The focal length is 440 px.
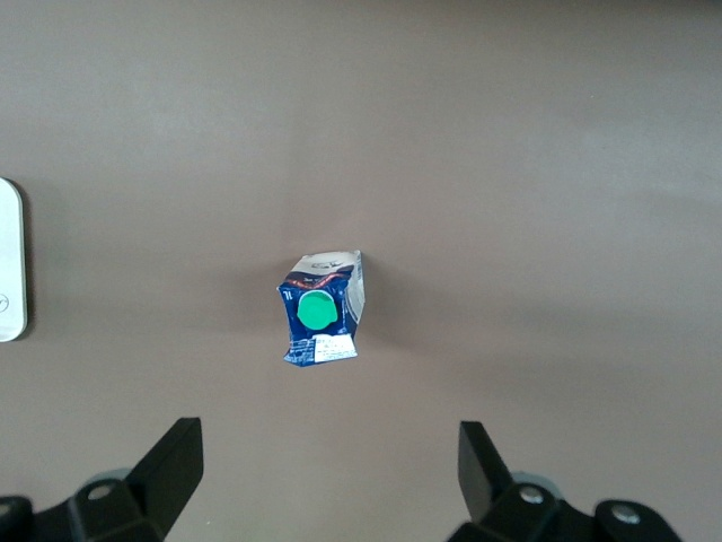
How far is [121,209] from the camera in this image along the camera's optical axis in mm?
559

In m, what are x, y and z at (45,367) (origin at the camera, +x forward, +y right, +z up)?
(0.602, -0.443, -0.132)

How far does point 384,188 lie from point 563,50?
0.873 ft

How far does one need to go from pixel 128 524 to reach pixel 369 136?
498 mm

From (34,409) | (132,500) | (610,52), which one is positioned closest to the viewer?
(132,500)

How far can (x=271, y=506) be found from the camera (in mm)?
636

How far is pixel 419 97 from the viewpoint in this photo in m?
0.53

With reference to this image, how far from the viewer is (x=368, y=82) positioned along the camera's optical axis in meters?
0.53

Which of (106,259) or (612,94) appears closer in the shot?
(612,94)

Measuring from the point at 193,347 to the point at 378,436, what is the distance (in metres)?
0.28

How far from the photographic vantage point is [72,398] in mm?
610

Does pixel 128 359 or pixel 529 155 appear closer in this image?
pixel 529 155

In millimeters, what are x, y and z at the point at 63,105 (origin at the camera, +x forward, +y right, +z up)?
(537, -373, 208)

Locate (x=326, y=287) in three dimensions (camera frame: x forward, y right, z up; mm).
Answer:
(385, -33, -13)

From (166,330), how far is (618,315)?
60.4cm

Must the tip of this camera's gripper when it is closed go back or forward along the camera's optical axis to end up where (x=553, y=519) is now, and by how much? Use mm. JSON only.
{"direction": "back", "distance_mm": 66}

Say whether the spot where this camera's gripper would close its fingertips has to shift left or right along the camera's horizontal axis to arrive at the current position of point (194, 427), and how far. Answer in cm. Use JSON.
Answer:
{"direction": "left", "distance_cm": 4.6}

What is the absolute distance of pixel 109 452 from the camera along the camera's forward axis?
62.5 centimetres

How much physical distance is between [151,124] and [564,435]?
26.98 inches

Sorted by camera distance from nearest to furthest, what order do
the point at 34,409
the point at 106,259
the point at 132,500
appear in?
the point at 132,500, the point at 106,259, the point at 34,409

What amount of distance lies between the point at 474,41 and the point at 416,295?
316mm

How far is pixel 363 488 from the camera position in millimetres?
628

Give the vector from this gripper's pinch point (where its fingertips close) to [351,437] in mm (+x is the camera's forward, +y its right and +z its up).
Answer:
(449, -7, -172)

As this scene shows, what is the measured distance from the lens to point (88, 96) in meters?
0.53

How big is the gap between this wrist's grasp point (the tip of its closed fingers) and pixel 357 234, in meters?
0.41

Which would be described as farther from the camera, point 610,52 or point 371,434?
point 371,434

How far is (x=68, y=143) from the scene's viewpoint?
54.5 centimetres
